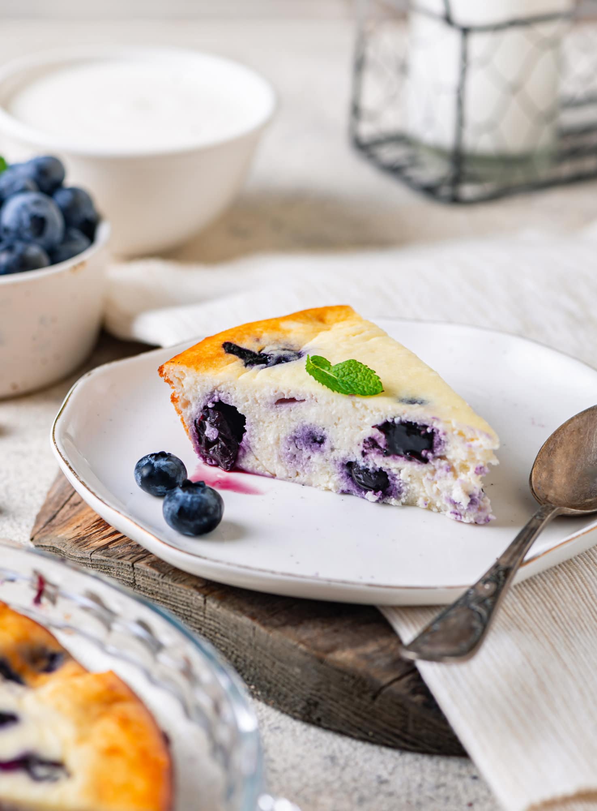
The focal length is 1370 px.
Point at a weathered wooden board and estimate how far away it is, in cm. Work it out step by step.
Pixel: (271, 636)
Edge pixels: (41, 513), (462, 753)
Span in the image = sqrt((462 - 41)^2 + (753 - 513)^2) = 485 px
Real span: about 12.0 cm
Distance = focal length * real span / span in the image = 1370 * 12.0 / 485 = 33.9 cm
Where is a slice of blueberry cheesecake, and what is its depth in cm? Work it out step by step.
Pixel: (334, 413)
Edge pixels: (167, 362), (495, 462)
Span in the image = sqrt((495 - 167)^2 + (462 - 362)^2) = 343 px
Real span: about 9.7 cm
Distance = focal length * real span / span in the image = 1370 * 9.7 / 343 = 38.7 cm
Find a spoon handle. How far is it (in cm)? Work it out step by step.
Pixel: (476, 603)
Edge pixels: (427, 660), (555, 507)
Span in the image = sqrt((555 - 427)^2 + (660 - 507)^2) = 199 px
Real span: about 4.6 cm
Distance = focal length * real span / span in the image = 1370 * 4.6 / 199 = 31.7 cm
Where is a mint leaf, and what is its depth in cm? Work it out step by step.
Pixel: (344, 376)
Edge pixels: (306, 365), (382, 387)
Span in the image = sqrt((382 - 306)^2 + (387 - 365)^2) = 79 px
Real span: about 2.2 cm
Distance = focal length * real span / span in the image = 1370 * 2.2 / 79 = 38.2 cm
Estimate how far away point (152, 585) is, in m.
0.361
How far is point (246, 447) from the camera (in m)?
0.396
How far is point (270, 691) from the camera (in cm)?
34.5
